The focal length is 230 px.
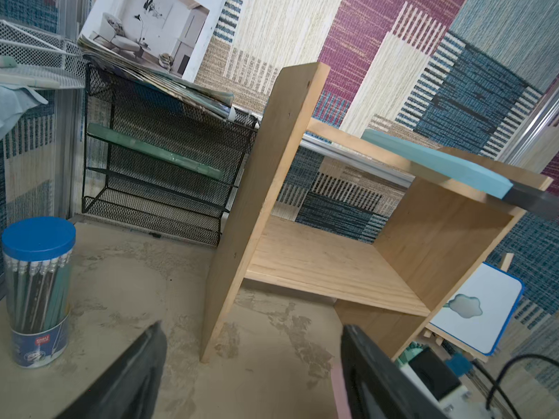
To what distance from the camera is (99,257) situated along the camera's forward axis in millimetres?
504

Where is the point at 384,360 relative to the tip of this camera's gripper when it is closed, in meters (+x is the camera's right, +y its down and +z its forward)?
(0.043, -0.004, -0.017)

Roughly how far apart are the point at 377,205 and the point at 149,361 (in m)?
0.813

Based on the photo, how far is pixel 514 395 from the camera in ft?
2.311

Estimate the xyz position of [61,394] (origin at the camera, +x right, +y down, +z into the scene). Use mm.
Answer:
(-302, 240, 298)

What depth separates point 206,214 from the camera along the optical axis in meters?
0.668

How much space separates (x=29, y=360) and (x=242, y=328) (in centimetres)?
34.7

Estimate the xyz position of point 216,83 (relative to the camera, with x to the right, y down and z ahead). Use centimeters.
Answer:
(-15.6, -28.5, 54.9)

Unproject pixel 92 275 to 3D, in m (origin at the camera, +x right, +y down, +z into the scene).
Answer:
(-0.398, 0.131, 0.461)

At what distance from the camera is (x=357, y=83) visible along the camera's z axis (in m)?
0.613

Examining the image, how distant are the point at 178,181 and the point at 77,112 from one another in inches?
10.44

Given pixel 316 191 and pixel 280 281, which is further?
pixel 316 191

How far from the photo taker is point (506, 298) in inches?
26.63

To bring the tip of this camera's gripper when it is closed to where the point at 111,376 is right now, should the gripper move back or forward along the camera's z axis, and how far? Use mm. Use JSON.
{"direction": "back", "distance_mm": 33}

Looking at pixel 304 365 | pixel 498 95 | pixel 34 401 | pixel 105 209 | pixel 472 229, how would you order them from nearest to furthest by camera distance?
pixel 34 401 → pixel 472 229 → pixel 304 365 → pixel 105 209 → pixel 498 95

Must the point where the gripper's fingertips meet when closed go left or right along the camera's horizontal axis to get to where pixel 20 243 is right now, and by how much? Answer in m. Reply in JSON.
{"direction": "left", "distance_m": 0.279}

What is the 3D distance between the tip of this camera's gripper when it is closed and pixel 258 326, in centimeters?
49.0

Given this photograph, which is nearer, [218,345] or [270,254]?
[270,254]

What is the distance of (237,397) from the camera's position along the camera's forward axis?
400 millimetres

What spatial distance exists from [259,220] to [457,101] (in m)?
0.705

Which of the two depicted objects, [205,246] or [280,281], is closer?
[280,281]

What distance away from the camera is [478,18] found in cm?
60.2

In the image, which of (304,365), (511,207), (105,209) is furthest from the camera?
(105,209)

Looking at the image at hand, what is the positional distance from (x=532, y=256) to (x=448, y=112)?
1.436 feet

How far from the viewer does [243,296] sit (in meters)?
0.595

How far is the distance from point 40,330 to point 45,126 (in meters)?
0.390

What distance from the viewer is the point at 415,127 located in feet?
2.311
